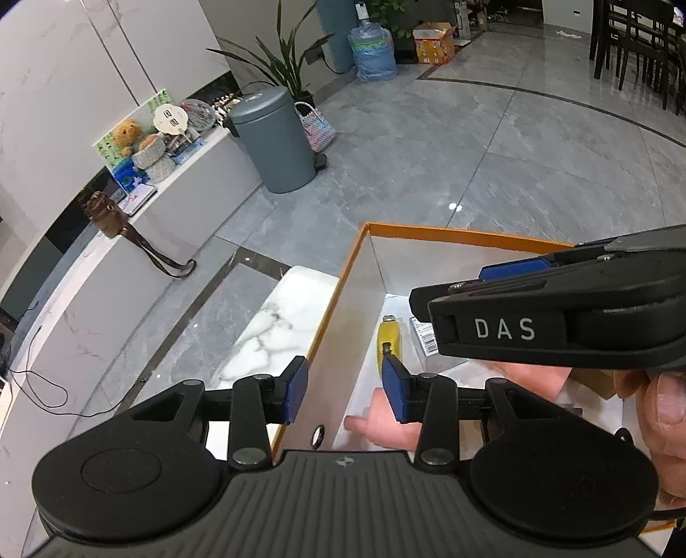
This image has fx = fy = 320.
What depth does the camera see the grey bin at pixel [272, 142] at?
106.8 centimeters
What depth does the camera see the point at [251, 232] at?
116.1 centimeters
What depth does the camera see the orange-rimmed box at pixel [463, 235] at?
25.1 centimeters
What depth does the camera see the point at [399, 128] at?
134.7 centimeters
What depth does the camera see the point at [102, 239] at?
94.8 centimeters
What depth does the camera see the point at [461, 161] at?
109.6 centimeters
